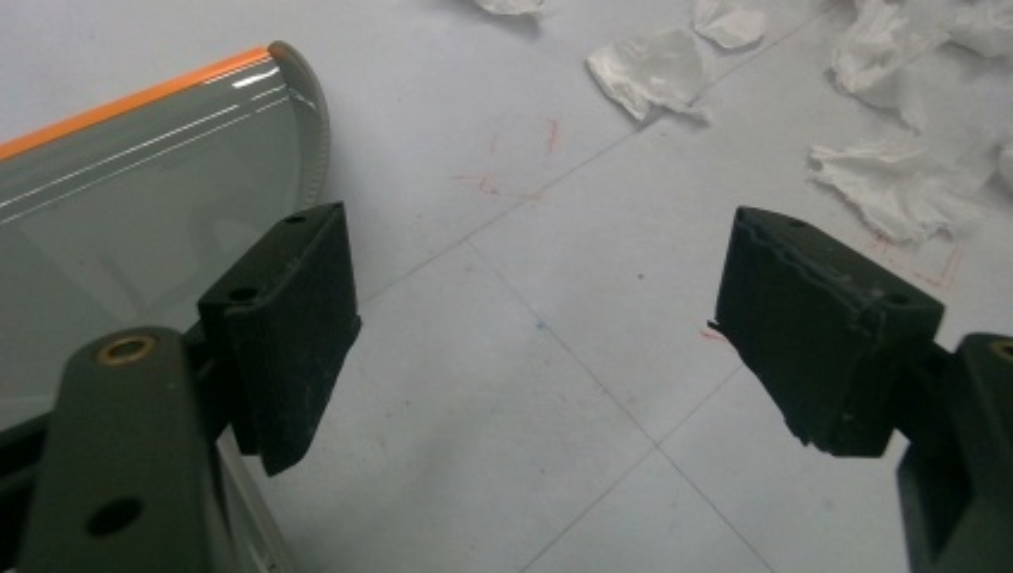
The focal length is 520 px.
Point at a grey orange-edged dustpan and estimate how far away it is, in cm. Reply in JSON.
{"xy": [149, 185], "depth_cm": 19.5}
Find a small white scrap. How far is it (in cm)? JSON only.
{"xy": [646, 68], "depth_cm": 22.7}
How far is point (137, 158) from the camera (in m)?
0.201
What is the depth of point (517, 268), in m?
0.181
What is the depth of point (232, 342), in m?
0.073
